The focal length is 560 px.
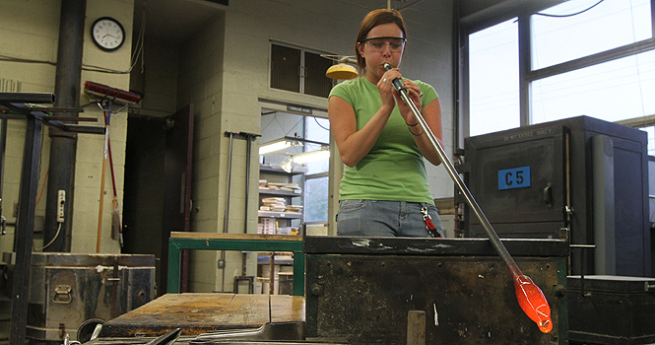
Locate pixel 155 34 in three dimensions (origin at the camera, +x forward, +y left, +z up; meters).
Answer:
(6.82, 2.09, 1.66)

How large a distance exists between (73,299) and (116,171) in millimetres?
2007

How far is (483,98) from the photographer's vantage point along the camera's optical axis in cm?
730

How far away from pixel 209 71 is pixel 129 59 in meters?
0.96

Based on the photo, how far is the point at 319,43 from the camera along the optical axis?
259 inches

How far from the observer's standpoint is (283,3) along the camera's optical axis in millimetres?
6375

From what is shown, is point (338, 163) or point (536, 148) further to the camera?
point (338, 163)

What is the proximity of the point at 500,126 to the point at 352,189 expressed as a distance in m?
6.10

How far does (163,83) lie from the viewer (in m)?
6.99

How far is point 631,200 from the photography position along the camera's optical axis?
3.92 metres

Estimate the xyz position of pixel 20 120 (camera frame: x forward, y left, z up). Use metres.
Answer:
(5.02, 2.74, 0.46)

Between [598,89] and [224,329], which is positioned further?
[598,89]

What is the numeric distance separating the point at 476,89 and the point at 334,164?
90.2 inches

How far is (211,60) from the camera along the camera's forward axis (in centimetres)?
623

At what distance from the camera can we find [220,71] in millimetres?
5996

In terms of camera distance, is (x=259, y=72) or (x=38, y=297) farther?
(x=259, y=72)

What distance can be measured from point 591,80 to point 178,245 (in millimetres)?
5439

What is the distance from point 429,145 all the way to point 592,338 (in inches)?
74.1

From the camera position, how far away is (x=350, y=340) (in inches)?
37.8

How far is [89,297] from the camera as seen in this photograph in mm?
3494

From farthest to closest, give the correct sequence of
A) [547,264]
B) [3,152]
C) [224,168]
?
[224,168] > [3,152] > [547,264]

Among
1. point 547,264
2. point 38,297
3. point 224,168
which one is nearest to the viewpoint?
point 547,264

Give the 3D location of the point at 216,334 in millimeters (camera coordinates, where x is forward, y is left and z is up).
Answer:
(949, 188, -273)
